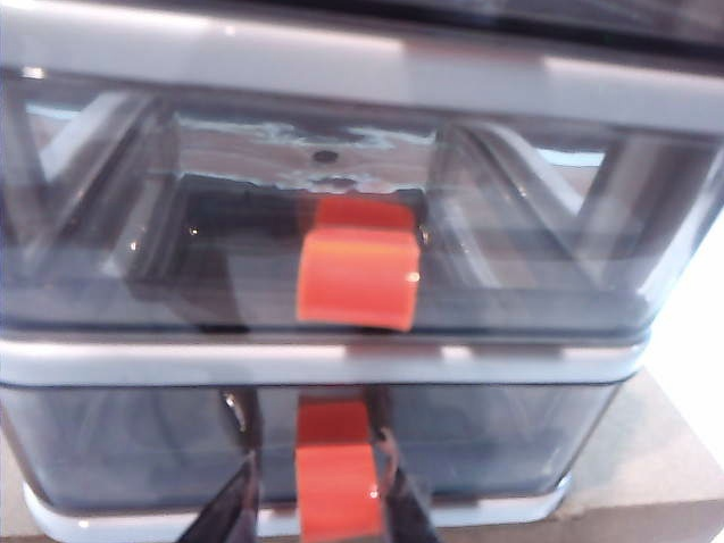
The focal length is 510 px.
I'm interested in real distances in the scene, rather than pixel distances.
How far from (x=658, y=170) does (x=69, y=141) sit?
9.5 cm

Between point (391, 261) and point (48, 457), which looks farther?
point (48, 457)

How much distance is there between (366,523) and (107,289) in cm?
6.3

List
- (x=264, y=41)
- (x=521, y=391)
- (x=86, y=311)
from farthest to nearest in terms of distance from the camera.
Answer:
(x=521, y=391) > (x=86, y=311) > (x=264, y=41)

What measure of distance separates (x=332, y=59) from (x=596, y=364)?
0.263 ft

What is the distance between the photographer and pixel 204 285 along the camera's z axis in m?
0.09

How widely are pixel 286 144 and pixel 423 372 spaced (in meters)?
0.05

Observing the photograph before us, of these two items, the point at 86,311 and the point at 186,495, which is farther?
the point at 186,495

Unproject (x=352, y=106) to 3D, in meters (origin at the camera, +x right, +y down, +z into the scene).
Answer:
(-0.001, -0.024, 0.074)

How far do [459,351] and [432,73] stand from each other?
0.05m

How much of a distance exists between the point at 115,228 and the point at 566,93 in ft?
0.24

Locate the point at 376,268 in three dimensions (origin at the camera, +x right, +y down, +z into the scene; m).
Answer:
(0.002, 0.000, 0.075)

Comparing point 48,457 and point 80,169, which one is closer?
point 80,169

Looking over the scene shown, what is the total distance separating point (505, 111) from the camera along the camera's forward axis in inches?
2.99

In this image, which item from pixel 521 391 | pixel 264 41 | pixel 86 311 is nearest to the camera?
pixel 264 41

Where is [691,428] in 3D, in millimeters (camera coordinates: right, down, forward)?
(108, 52, 168)

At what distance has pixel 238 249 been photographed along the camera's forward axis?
0.09 metres

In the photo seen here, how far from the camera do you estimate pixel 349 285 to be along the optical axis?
7.6cm

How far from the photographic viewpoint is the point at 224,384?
96mm

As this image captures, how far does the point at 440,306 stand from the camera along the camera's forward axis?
98 mm

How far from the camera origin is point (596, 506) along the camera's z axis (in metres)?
0.14

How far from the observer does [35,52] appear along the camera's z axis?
0.07 meters

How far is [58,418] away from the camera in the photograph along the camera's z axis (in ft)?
0.33
